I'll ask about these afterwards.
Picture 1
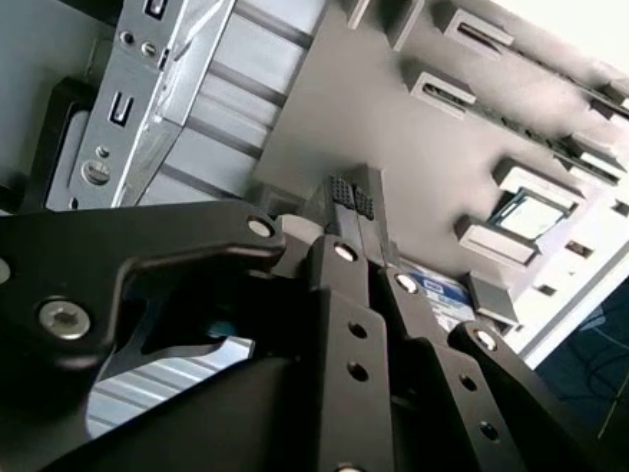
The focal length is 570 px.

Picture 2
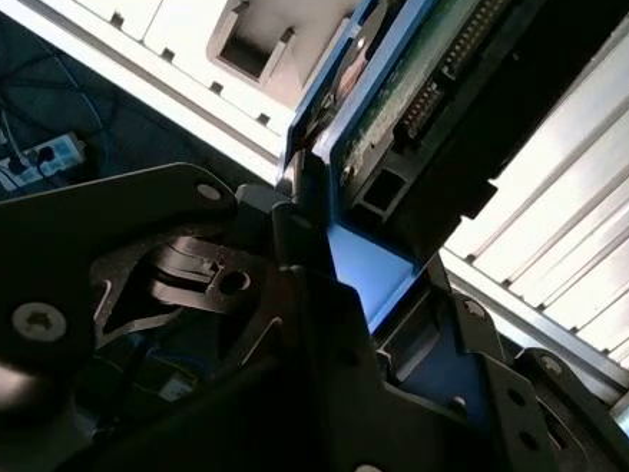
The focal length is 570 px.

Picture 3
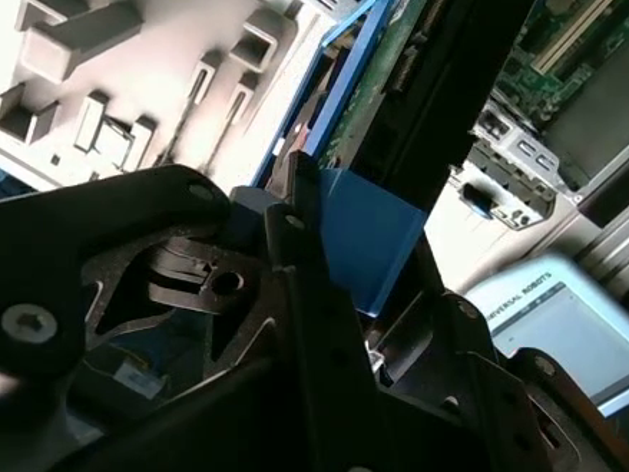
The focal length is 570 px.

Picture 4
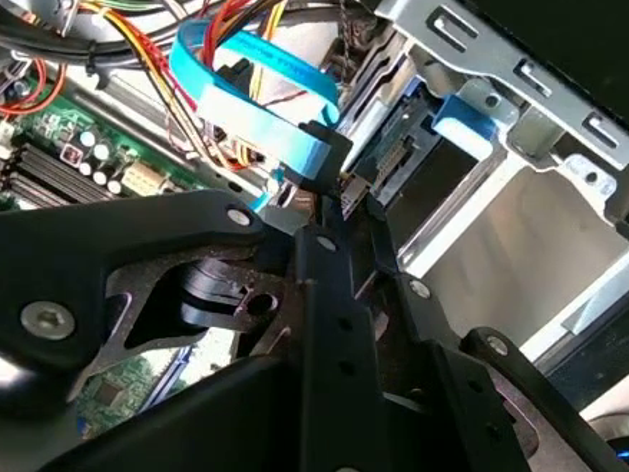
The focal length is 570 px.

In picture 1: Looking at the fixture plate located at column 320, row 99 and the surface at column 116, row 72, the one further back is the fixture plate located at column 320, row 99.
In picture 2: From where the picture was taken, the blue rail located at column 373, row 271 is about 5 in away.
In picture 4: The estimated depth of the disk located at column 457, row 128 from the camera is 6 in.
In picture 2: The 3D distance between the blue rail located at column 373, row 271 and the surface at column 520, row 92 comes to 2 in.
